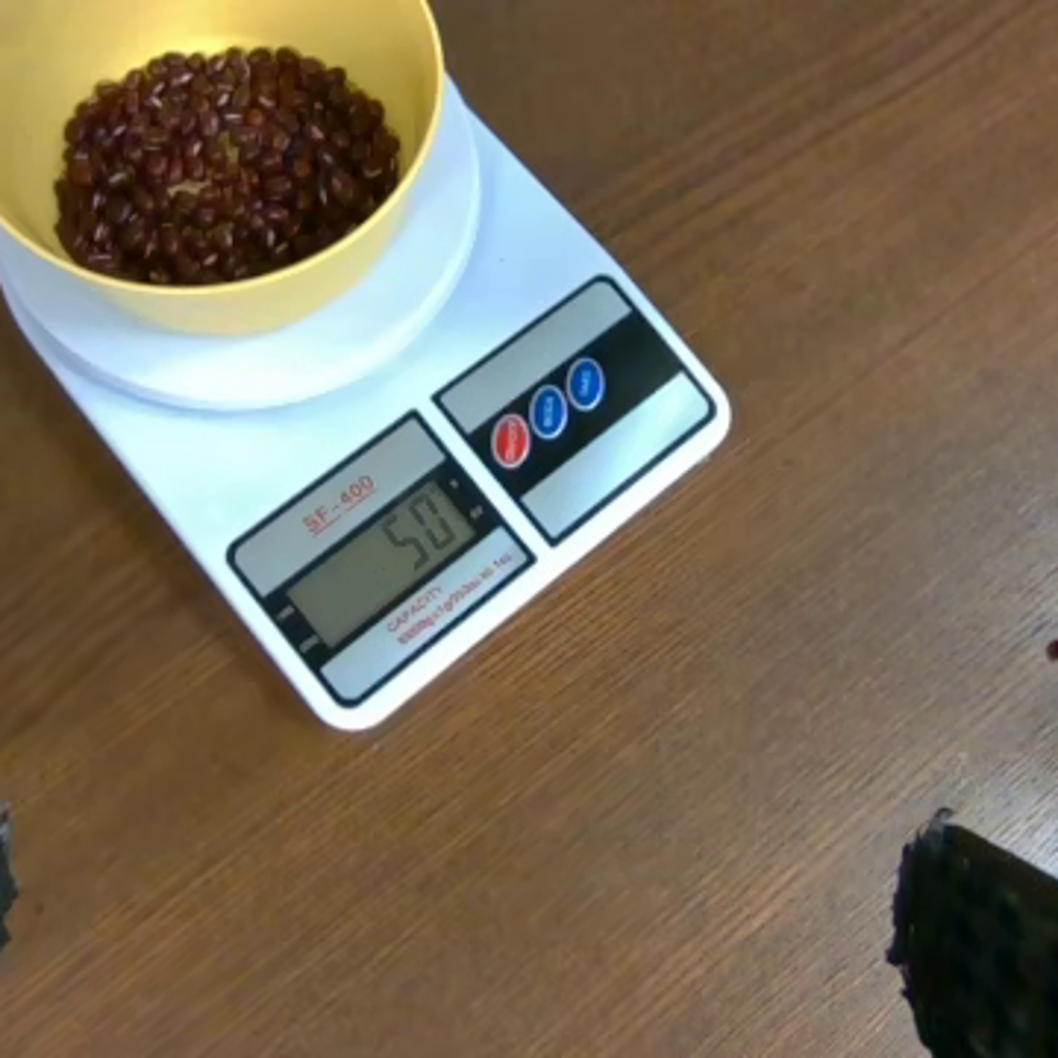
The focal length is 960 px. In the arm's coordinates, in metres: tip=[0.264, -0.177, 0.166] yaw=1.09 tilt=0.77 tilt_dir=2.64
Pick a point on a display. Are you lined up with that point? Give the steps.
Display: pixel (418, 533)
Spot straight below the gripper: (448, 850)
Error right in the image ≈ -0.010 m
Error up in the image ≈ 0.085 m
Image right, in the arm's axes = (cos(yaw), sin(yaw)) = (cos(1.09), sin(1.09)) = (0.462, 0.887)
Image up, in the arm's axes = (-sin(yaw), cos(yaw)) = (-0.887, 0.462)
Move = error right × image right + error up × image up = -0.010 × (0.462, 0.887) + 0.085 × (-0.887, 0.462) = (-0.080, 0.030) m
New position = tip + move = (0.264, -0.177) + (-0.080, 0.030) = (0.184, -0.147) m
Length of the move = √((-0.080)² + 0.030²) = 0.085 m
Lined up (within 0.02 m)? 0.085 ≥ 0.02, so no
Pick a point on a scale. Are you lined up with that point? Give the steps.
Scale: pixel (392, 454)
Spot straight below the gripper: (448, 850)
Error right in the image ≈ -0.018 m
Error up in the image ≈ 0.108 m
Image right, in the arm's axes = (cos(yaw), sin(yaw)) = (cos(1.09), sin(1.09)) = (0.462, 0.887)
Image up, in the arm's axes = (-sin(yaw), cos(yaw)) = (-0.887, 0.462)
Move = error right × image right + error up × image up = -0.018 × (0.462, 0.887) + 0.108 × (-0.887, 0.462) = (-0.104, 0.034) m
New position = tip + move = (0.264, -0.177) + (-0.104, 0.034) = (0.160, -0.143) m
Length of the move = √((-0.104)² + 0.034²) = 0.109 m
Lined up (within 0.02 m)? 0.109 ≥ 0.02, so no
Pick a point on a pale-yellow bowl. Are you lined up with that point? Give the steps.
Pale-yellow bowl: pixel (33, 45)
Spot straight below the gripper: (448, 850)
Error right in the image ≈ -0.113 m
Error up in the image ≈ 0.200 m
Image right, in the arm's axes = (cos(yaw), sin(yaw)) = (cos(1.09), sin(1.09)) = (0.462, 0.887)
Image up, in the arm's axes = (-sin(yaw), cos(yaw)) = (-0.887, 0.462)
Move = error right × image right + error up × image up = -0.113 × (0.462, 0.887) + 0.200 × (-0.887, 0.462) = (-0.230, -0.008) m
New position = tip + move = (0.264, -0.177) + (-0.230, -0.008) = (0.034, -0.185) m
Length of the move = √((-0.230)² + (-0.008)²) = 0.230 m
Lined up (within 0.02 m)? 0.230 ≥ 0.02, so no
